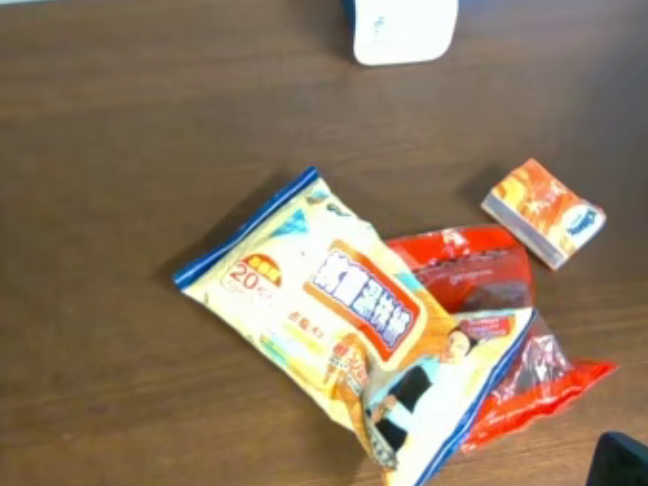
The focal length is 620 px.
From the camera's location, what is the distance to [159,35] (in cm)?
57.6

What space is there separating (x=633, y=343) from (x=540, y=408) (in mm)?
126

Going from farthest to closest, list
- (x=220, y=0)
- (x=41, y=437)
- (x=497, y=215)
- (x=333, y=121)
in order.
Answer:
(x=220, y=0) → (x=333, y=121) → (x=497, y=215) → (x=41, y=437)

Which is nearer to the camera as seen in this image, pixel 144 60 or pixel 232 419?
pixel 232 419

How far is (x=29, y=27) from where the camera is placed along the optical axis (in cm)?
56.8

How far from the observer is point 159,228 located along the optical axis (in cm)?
46.9

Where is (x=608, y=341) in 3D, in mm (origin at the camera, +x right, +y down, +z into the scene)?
(202, 70, 451)

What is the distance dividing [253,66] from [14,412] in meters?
0.350

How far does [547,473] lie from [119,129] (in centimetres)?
41.4

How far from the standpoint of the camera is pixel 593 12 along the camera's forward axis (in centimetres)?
63.8

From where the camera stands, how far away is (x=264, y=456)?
0.390 m

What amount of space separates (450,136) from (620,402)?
0.246 meters

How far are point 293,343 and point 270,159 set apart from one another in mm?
176

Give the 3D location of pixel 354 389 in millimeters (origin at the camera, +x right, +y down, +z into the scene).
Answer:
(18, 90, 381)

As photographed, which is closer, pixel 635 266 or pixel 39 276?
pixel 39 276

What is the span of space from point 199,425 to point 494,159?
1.049 feet

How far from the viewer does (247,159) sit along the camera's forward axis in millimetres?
509

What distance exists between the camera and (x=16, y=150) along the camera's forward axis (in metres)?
0.496

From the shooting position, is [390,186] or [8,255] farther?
[390,186]

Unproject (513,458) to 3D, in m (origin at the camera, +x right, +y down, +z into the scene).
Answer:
(0.121, 0.138, 0.403)

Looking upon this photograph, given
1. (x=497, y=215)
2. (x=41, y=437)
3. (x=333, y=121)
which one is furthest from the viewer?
(x=333, y=121)

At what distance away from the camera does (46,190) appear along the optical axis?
47.9 cm

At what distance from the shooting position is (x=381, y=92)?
1.831 feet
